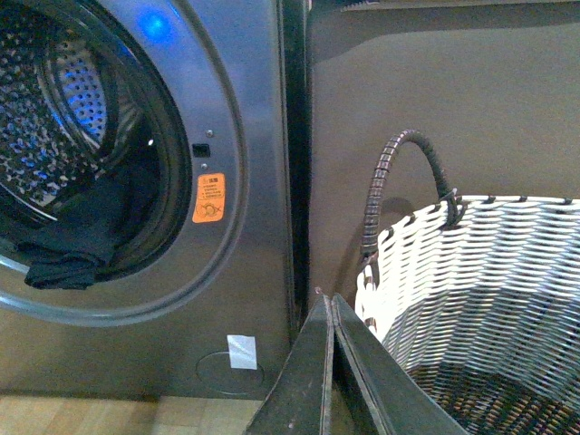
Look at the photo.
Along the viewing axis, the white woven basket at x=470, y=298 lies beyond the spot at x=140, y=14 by 12.7 cm.
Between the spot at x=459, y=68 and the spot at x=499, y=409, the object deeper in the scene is the spot at x=499, y=409.
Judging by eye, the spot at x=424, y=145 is 31.2 cm from the camera.
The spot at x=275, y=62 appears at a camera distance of 33.1 cm.
